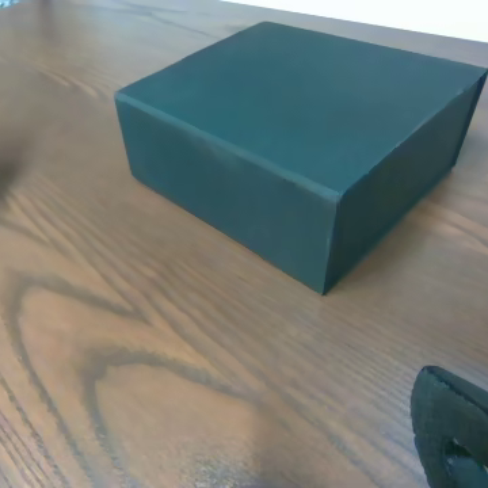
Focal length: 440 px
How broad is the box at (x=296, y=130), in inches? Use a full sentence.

The physical width of the box at (x=296, y=130) comes out to 8.4 inches.

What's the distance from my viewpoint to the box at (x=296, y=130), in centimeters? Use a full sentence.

The box at (x=296, y=130) sits 27.3 centimeters from the camera.

